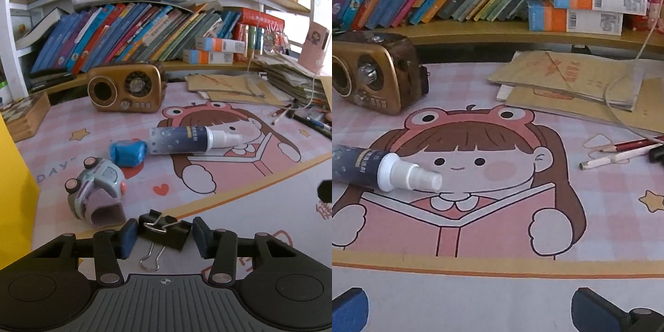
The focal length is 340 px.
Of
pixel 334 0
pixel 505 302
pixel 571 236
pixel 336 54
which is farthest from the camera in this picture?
pixel 334 0

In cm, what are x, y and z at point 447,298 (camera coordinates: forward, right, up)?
(20.2, -3.1, -8.3)

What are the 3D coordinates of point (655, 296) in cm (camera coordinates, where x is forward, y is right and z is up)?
(19.6, 10.5, -8.2)

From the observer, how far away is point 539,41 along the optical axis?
1.620 ft

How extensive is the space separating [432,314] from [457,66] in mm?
377

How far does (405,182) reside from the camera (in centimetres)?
26.3

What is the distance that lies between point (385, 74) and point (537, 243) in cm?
23.6

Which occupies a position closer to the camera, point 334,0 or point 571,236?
point 571,236

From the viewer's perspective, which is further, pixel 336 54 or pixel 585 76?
pixel 585 76

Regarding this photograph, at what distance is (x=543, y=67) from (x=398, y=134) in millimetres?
216

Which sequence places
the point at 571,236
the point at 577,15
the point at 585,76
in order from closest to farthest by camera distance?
1. the point at 571,236
2. the point at 585,76
3. the point at 577,15

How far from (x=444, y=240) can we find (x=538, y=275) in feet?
0.238

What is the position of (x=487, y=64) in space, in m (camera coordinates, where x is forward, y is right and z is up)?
(0.485, -0.014, 0.147)

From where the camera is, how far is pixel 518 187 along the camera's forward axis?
280mm

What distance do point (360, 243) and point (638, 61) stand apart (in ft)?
1.453

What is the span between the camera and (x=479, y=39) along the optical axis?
0.507 m

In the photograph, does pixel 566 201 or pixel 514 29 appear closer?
pixel 566 201

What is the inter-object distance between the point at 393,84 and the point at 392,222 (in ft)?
0.540

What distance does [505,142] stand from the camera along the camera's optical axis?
33.0cm

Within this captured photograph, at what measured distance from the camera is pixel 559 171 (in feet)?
0.970

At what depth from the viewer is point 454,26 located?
1.746 ft

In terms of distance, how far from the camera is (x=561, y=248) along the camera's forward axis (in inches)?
9.06

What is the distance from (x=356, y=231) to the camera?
0.246m
